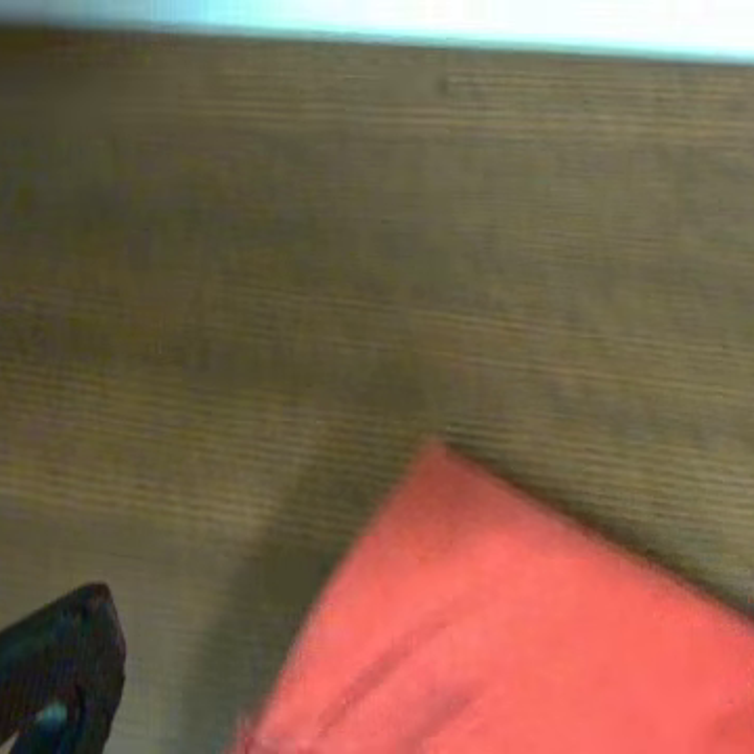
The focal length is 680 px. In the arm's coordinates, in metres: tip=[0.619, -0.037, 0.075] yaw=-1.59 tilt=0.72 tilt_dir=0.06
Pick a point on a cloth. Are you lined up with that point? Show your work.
Cloth: pixel (499, 637)
Spot straight below the gripper: (465, 592)
Error right in the picture ≈ 0.007 m
Error up in the picture ≈ -0.010 m
Picture right, in the arm's axes = (cos(yaw), sin(yaw)) = (cos(-1.59), sin(-1.59)) = (-0.019, -1.000)
Picture up, in the arm's axes = (-sin(yaw), cos(yaw)) = (1.000, -0.019)
Move = error right × picture right + error up × picture up = 0.007 × (-0.019, -1.000) + (-0.010) × (1.000, -0.019) = (-0.010, -0.007) m
New position = tip + move = (0.619, -0.037) + (-0.010, -0.007) = (0.609, -0.044) m
Length of the move = √((-0.010)² + (-0.007)²) = 0.012 m
Lined up (within 0.02 m)? 0.012 < 0.02, so yes
